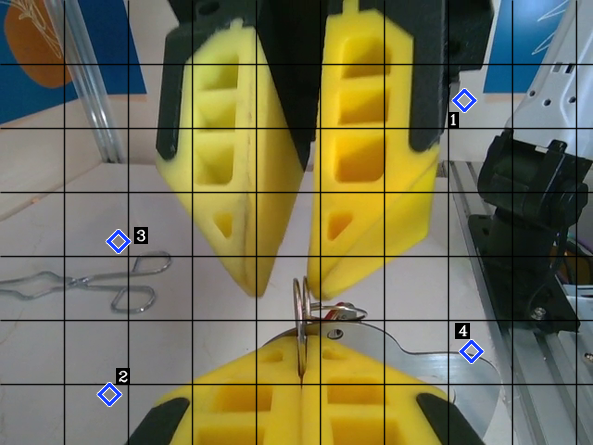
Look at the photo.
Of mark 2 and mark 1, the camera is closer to mark 2.
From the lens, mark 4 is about 32.5 cm away.
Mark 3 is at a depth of 51.4 cm.
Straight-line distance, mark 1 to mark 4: 46.7 cm.
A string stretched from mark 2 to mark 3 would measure 25.5 cm.
